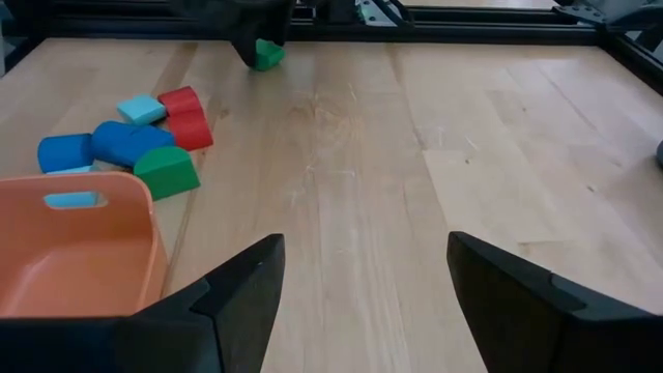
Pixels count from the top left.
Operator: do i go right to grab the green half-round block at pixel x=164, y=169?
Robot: Nope
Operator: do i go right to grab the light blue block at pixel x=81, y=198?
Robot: Nope
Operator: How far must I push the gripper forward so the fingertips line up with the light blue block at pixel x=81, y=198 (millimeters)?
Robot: 82 mm
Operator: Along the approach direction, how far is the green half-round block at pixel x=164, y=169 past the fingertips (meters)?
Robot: 0.128 m
